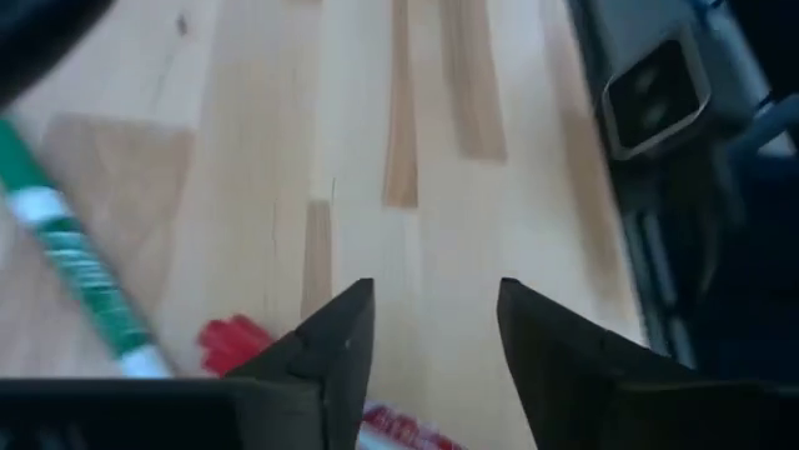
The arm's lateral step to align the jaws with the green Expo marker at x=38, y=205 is 5.0 in left.
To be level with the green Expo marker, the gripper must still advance 1.0 in.
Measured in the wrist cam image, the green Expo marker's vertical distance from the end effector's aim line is 0.7 in up.
